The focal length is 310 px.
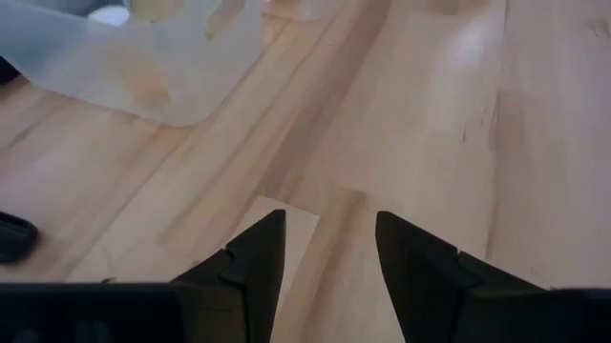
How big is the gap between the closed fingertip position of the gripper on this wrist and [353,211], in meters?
0.08

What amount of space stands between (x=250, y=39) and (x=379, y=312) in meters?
0.23

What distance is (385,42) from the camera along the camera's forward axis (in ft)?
0.96

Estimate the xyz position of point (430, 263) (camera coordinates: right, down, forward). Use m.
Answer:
(0.028, 0.020, 0.070)

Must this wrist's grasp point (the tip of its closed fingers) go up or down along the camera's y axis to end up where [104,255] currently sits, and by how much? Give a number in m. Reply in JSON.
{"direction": "down", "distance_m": 0.026}

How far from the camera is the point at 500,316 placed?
0.05 metres

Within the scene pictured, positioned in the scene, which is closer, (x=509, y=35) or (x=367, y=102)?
(x=367, y=102)

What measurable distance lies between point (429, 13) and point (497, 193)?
22.4cm

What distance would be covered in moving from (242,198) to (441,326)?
145 mm

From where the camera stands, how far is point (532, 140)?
22.0 centimetres

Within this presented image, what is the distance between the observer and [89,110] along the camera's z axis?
0.24m

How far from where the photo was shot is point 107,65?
19.3 cm

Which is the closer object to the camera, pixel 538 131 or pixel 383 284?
pixel 383 284

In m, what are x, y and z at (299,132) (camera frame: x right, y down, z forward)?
(-0.006, -0.031, 0.225)

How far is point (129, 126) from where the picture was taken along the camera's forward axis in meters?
0.23

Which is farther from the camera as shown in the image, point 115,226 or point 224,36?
point 224,36

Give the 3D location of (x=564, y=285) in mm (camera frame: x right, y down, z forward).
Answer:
(135, 58, 161)

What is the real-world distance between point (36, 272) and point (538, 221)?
286mm

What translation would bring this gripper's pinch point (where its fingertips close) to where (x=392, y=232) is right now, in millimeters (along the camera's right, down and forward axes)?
(15, -2, -20)

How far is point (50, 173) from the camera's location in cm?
20.4

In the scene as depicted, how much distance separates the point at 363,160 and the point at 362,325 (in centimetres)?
10.3

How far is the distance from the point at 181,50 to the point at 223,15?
46 millimetres

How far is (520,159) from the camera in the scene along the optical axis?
0.687 ft

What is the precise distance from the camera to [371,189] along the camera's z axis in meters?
0.20

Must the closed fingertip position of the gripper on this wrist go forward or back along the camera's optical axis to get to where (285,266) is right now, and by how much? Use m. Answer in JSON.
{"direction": "forward", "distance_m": 0.058}

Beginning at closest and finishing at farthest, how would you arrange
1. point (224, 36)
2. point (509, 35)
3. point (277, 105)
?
point (224, 36)
point (277, 105)
point (509, 35)

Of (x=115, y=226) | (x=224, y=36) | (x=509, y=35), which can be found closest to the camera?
(x=115, y=226)
